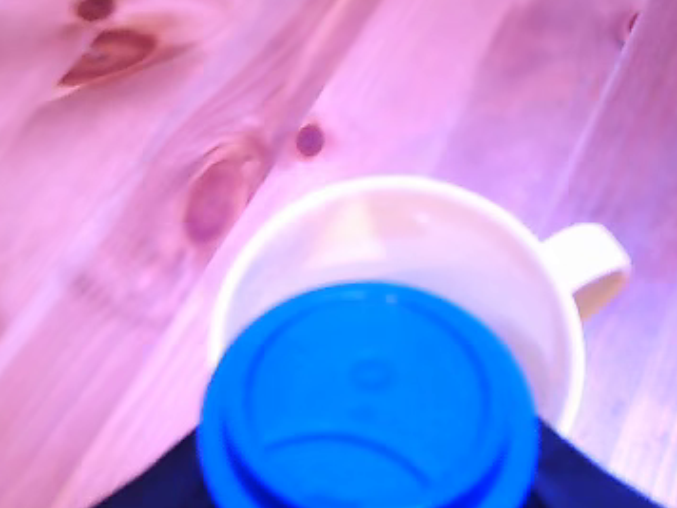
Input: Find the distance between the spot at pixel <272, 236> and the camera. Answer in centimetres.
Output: 20.6
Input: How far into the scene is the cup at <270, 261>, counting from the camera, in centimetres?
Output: 20.9
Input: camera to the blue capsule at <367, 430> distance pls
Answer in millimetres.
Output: 88
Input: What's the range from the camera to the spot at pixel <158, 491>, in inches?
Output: 3.6
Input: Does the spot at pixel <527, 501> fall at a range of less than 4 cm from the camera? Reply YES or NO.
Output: NO.
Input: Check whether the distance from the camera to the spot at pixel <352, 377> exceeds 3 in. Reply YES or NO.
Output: YES.
